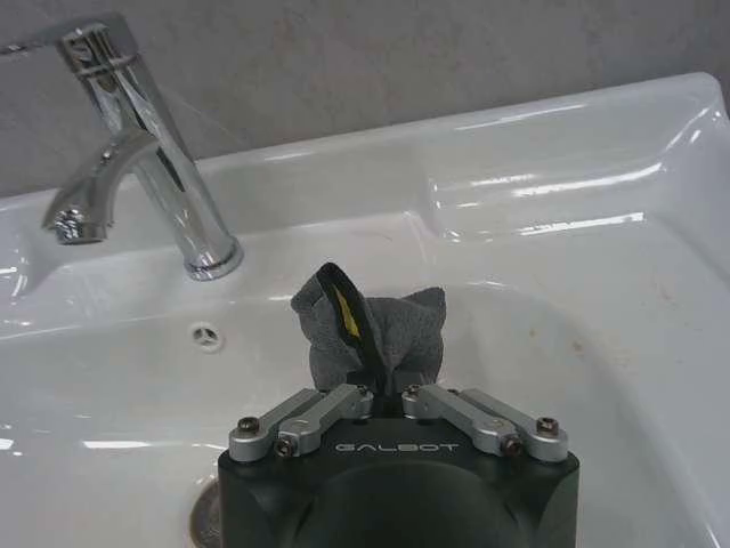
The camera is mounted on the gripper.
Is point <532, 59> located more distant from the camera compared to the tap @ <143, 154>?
yes

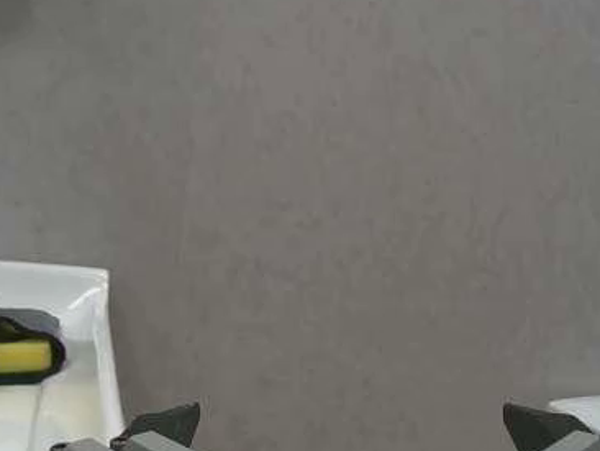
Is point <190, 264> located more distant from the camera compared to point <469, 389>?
no

